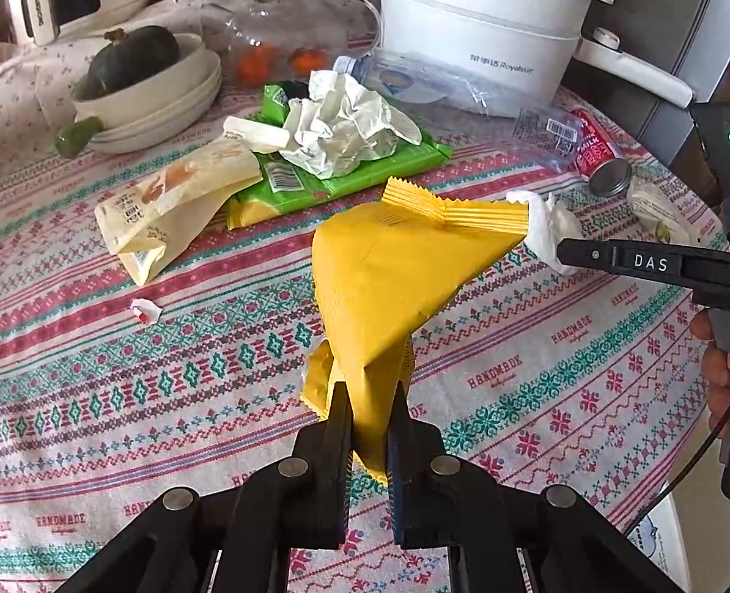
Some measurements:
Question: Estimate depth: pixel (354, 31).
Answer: Seen from the camera, pixel (354, 31) lies at a depth of 0.340 meters.

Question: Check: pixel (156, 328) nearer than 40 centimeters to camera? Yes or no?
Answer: Yes.

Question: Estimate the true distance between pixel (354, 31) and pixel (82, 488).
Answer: Taking depth into account, pixel (354, 31) and pixel (82, 488) are 0.471 meters apart.

